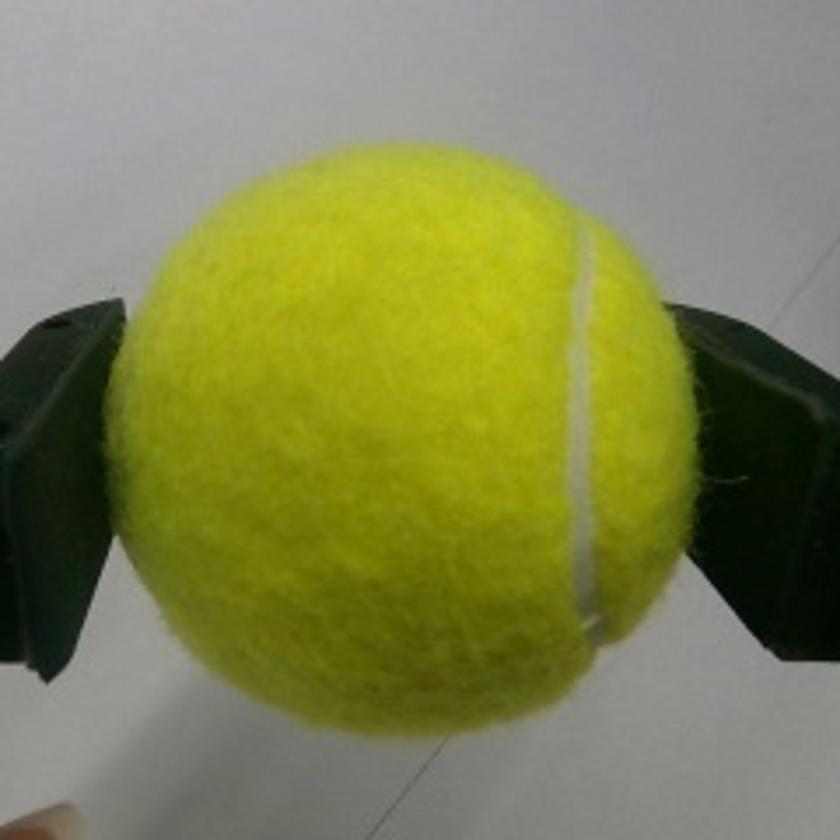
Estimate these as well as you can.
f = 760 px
Question: What width must the gripper clear to close on the yellow-green tennis ball near (404, 411)?
Answer: 0.068 meters

